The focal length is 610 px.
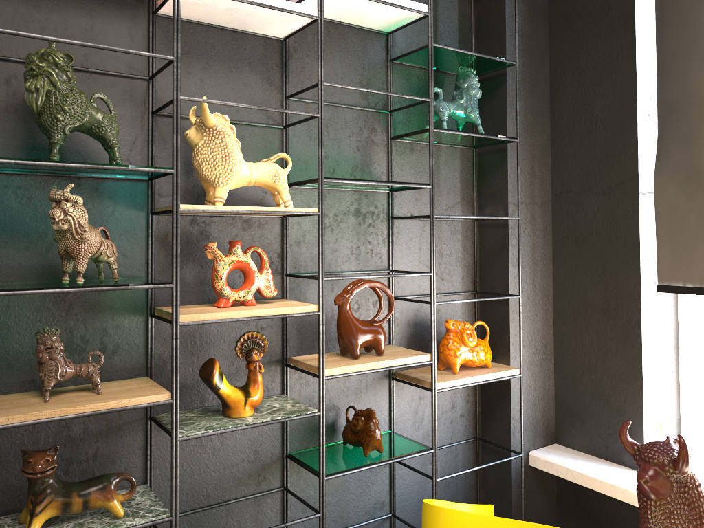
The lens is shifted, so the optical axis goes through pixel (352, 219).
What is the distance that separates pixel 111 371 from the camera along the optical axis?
6.36ft

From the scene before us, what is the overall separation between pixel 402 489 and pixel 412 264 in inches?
37.3

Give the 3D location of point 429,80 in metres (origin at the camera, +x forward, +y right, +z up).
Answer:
(2.36, 0.30, 0.54)

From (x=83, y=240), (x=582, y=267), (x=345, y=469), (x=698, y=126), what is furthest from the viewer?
(x=582, y=267)

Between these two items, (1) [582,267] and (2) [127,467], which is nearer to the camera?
(2) [127,467]

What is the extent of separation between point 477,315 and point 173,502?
5.16 ft

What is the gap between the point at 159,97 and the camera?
80.6 inches

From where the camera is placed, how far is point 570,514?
2.76 metres

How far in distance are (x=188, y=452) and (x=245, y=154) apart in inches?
41.4

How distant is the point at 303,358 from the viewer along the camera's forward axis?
2259mm

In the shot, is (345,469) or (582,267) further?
(582,267)

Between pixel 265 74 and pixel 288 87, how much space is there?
0.33 ft

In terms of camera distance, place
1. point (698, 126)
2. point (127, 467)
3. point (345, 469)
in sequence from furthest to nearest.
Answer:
point (698, 126) → point (345, 469) → point (127, 467)

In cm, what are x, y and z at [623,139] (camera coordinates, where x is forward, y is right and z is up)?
(257, 115, 34)

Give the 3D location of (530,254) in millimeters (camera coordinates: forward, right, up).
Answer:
(2783, 816, -156)

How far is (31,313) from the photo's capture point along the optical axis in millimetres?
1816

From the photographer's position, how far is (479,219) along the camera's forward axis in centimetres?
281

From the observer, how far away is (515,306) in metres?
2.72

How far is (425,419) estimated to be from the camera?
104 inches

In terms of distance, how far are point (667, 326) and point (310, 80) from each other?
1.83 m

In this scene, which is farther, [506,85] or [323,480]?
[506,85]

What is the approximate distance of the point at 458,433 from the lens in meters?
2.75

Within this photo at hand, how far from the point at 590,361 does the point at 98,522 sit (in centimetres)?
203
